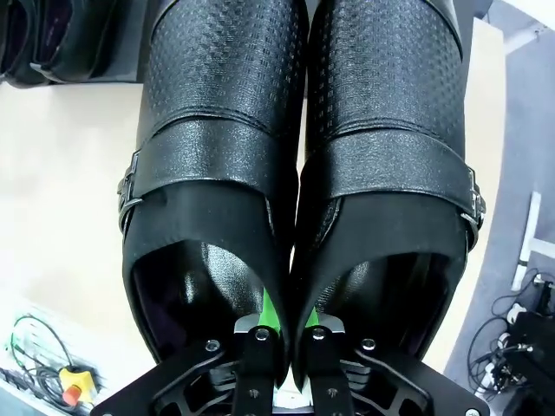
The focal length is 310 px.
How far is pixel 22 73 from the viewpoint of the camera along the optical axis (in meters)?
0.250

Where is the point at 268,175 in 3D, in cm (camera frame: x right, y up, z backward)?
(-0.3, 1.4, -11.1)

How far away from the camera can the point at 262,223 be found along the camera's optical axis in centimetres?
10.6

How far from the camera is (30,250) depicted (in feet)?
1.393

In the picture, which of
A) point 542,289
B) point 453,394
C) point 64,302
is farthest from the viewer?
point 542,289

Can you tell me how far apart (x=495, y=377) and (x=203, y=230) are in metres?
1.707

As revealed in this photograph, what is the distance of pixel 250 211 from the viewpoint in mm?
104

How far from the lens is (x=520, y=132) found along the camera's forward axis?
1.081 meters

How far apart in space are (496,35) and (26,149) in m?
0.791

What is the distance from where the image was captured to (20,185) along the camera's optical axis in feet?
1.365

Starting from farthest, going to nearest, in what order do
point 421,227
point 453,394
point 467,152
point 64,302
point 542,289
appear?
point 542,289 → point 64,302 → point 467,152 → point 421,227 → point 453,394

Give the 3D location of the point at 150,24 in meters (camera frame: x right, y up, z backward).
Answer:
(-0.155, 0.230, -0.311)

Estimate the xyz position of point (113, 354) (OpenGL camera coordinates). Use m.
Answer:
(-0.367, -0.311, -0.583)

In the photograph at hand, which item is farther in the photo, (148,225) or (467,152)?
(467,152)

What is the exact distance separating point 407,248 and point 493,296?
4.896 feet

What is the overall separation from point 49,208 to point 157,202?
1.480ft

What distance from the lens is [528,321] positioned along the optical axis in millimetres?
1027

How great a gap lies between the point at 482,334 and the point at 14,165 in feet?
5.805

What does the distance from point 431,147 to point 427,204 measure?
2.1 centimetres

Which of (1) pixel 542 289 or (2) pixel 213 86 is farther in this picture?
(1) pixel 542 289

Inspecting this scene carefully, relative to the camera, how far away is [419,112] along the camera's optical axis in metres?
0.105

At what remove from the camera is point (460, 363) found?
1.216 meters
